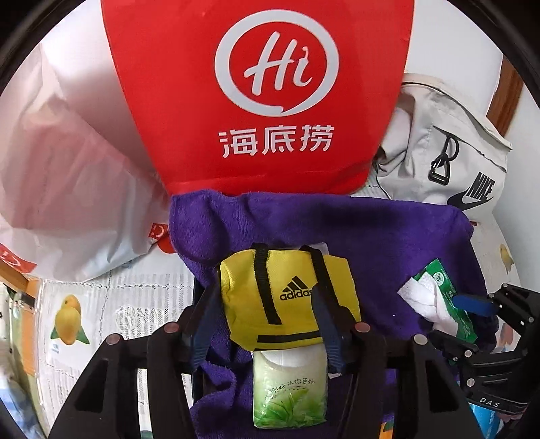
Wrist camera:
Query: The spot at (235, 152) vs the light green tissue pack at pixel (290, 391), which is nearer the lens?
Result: It's the light green tissue pack at pixel (290, 391).
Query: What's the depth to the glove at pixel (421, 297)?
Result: Roughly 162 mm.
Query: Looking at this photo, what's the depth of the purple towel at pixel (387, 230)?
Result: It's roughly 211 mm from the lens.
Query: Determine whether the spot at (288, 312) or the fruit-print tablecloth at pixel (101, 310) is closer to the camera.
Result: The spot at (288, 312) is closest.
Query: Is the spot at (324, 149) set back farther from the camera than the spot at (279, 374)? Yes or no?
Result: Yes
